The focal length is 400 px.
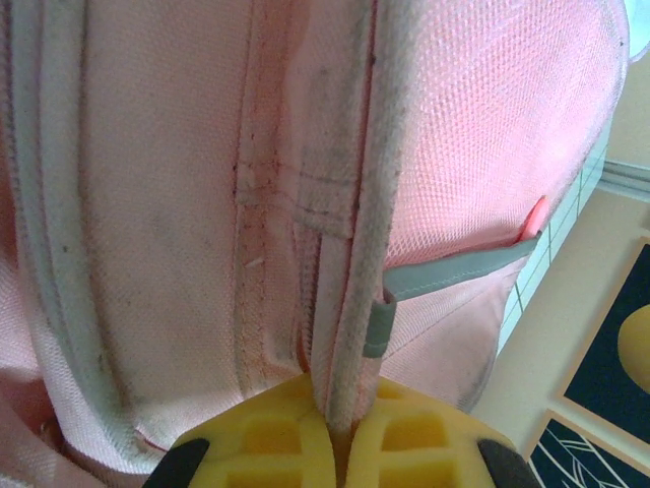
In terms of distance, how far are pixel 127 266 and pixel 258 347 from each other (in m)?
0.031

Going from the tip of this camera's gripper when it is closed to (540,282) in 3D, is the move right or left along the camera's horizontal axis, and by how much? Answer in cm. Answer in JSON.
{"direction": "right", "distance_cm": 38.3}

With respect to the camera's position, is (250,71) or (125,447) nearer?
(250,71)

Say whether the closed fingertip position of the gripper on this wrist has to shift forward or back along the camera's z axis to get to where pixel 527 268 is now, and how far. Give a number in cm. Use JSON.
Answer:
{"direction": "forward", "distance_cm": 49.6}

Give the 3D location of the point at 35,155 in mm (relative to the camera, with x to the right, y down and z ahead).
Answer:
(-45, -14, 63)

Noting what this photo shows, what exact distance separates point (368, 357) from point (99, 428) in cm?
6.4

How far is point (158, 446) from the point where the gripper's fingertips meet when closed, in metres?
0.043

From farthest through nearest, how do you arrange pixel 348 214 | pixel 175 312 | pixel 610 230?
pixel 610 230 > pixel 175 312 > pixel 348 214

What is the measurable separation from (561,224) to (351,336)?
691 millimetres

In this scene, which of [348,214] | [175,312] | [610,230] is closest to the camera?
[348,214]

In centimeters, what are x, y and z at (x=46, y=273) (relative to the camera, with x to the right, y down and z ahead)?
(-4.8, 0.5, 6.9)

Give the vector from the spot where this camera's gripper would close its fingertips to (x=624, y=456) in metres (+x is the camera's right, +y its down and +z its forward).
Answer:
(0.464, 0.291, 0.523)

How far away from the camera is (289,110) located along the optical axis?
0.065 metres

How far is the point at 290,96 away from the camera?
0.209ft

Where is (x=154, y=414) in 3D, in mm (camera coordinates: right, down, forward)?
(-38, 38, 90)

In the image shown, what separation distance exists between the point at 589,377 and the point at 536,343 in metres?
0.093

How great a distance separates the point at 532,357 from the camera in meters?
0.713

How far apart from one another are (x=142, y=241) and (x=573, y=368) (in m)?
0.794

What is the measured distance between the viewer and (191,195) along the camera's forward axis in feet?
0.239

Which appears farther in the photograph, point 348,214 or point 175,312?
point 175,312

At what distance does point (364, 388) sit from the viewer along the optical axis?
2.67 inches

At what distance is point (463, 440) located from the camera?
0.063 metres

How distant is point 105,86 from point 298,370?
6.3cm

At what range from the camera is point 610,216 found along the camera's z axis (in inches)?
29.35

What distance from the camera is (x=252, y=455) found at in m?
0.060

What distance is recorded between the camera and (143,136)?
0.218ft
